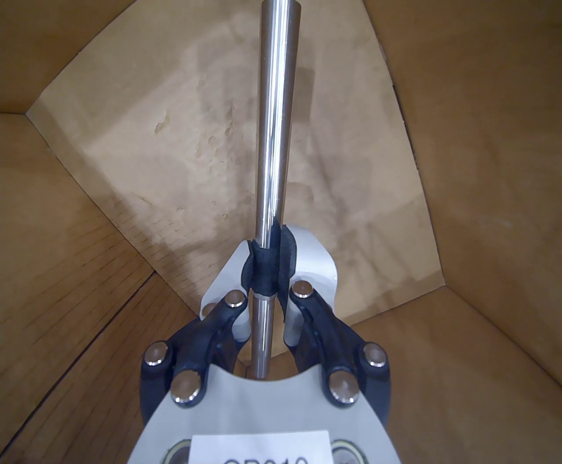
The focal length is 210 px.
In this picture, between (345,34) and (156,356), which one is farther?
(345,34)

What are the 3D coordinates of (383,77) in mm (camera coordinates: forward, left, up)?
(130, -72, 100)

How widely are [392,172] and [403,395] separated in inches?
6.25

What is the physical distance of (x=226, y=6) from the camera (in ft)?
0.375

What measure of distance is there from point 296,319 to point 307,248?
3.2 cm

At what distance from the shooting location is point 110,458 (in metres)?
0.096

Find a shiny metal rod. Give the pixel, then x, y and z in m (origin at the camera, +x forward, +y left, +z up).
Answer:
[275, 132], at (0.093, -0.001, 0.044)

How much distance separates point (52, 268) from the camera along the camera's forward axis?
0.115m

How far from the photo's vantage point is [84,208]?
152 mm

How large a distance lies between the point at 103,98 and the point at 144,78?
1.26 inches

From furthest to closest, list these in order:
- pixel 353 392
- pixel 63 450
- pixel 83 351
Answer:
1. pixel 83 351
2. pixel 63 450
3. pixel 353 392

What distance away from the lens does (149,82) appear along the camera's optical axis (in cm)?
13.0

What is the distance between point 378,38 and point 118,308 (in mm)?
242

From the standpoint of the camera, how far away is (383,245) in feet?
0.584

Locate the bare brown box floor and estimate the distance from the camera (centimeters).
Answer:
[184, 140], 14.5 centimeters

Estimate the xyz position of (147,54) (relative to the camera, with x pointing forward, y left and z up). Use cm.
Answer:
(12.4, 7.7, 11.1)

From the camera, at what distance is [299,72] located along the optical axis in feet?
0.420

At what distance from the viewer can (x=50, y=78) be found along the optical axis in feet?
0.408

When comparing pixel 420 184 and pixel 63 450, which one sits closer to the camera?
pixel 63 450
